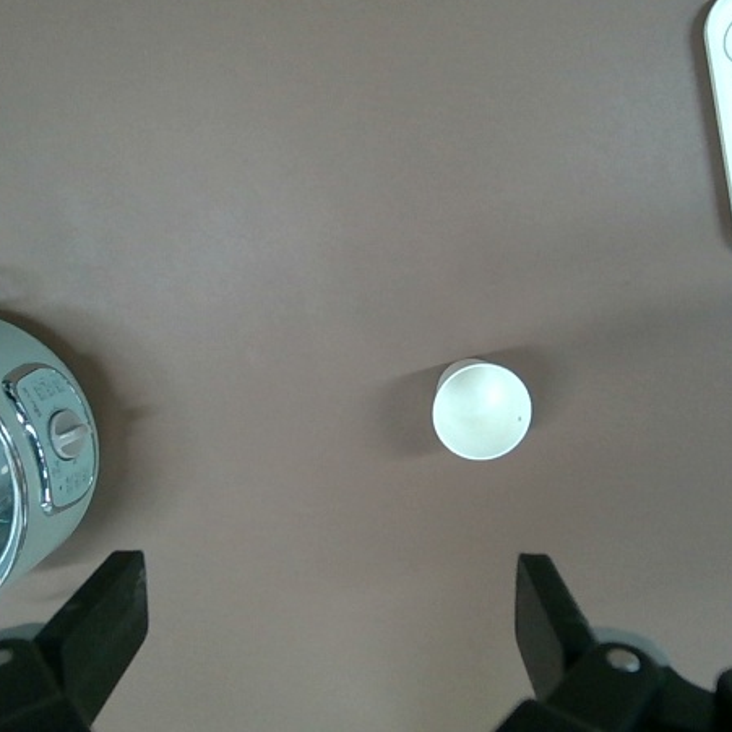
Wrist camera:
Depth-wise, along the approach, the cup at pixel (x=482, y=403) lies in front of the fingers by 0.34 m.
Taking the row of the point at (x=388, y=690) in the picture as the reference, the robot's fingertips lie above it.
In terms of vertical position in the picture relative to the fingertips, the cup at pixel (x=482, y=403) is further up.
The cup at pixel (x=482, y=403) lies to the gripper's right.
